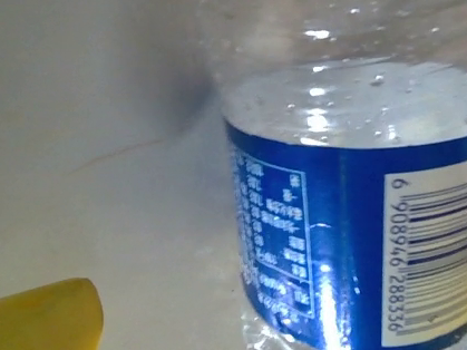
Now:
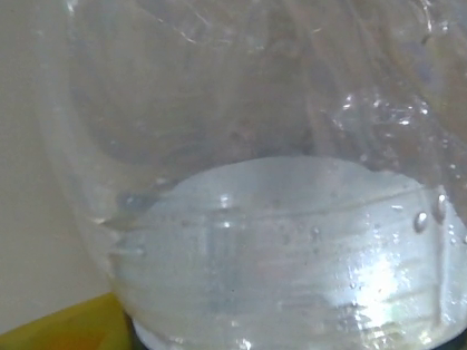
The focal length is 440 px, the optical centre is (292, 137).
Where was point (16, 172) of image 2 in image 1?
out of view
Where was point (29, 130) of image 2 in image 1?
out of view
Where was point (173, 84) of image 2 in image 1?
out of view
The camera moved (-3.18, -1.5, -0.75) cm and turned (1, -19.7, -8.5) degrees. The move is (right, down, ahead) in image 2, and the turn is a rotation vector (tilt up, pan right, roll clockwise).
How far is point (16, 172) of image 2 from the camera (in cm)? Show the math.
Match in image 1: out of view, so can't triangulate
Depth by eye ≈ 10.0 cm
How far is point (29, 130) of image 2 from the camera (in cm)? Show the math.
Match in image 1: out of view, so can't triangulate
Depth by eye ≈ 9.8 cm
